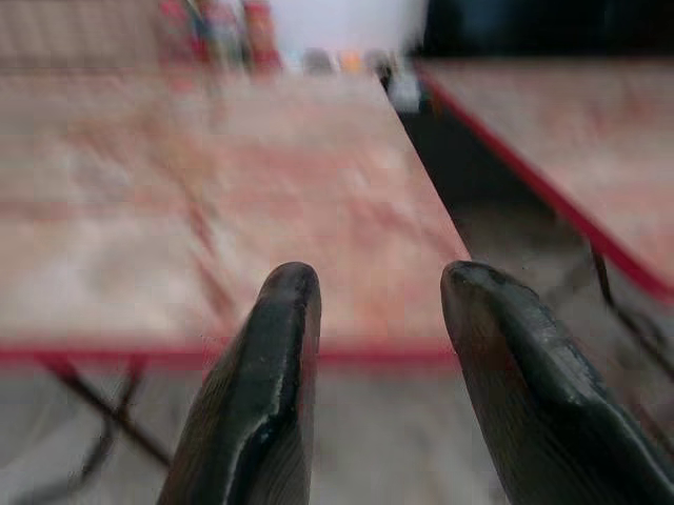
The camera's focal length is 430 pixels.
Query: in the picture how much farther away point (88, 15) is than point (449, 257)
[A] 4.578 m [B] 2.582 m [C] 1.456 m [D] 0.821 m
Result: [D]
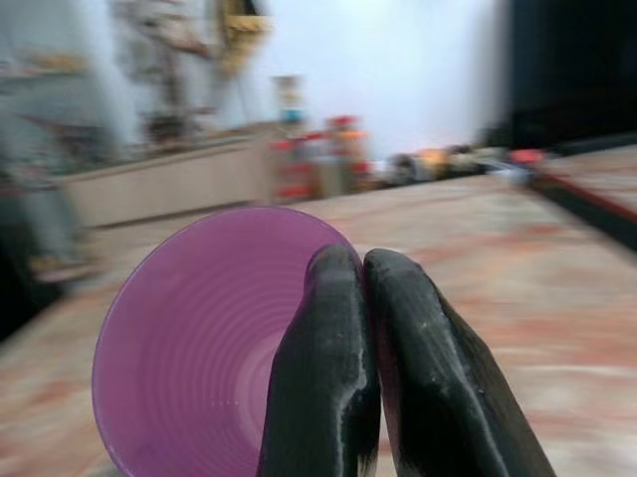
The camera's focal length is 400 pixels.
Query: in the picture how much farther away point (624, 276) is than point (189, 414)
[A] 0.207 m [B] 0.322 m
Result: [B]
